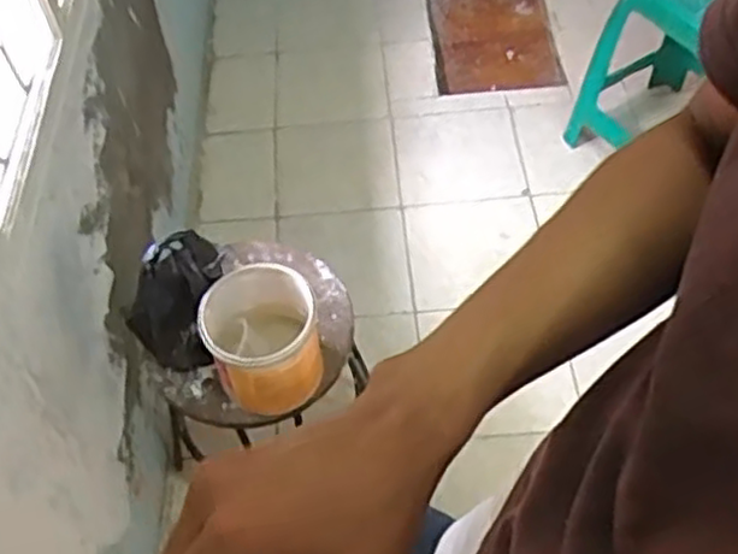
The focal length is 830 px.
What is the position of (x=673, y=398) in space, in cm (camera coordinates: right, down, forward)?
(12.3, 4.9, 34.7)

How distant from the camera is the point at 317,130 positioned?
7.243ft

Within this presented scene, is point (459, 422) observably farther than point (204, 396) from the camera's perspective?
No

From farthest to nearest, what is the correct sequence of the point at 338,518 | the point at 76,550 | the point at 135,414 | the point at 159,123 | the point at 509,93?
the point at 509,93 > the point at 159,123 > the point at 135,414 > the point at 76,550 > the point at 338,518

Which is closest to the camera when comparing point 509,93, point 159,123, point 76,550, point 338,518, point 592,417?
point 338,518

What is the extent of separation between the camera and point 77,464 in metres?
1.177

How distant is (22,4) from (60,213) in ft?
1.037

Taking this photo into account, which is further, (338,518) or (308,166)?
(308,166)

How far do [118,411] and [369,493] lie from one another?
1.108 meters

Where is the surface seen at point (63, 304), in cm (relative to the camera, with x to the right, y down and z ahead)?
(-43.5, 3.9, 115.7)

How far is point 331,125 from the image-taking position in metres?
2.213

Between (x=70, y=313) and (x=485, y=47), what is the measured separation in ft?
5.118

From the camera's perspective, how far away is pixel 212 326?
1202 millimetres

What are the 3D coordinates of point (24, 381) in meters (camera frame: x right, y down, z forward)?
(-0.432, 0.131, 1.019)

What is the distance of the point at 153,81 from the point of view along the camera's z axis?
69.35 inches

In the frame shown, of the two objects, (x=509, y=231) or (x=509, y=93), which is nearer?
(x=509, y=231)

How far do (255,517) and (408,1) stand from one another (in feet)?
8.216

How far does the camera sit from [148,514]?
1.526m

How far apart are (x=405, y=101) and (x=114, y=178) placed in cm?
102.8

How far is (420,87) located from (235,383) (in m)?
1.443

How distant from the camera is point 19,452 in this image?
3.220 ft

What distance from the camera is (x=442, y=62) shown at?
7.504ft

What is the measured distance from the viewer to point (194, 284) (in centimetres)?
114.0
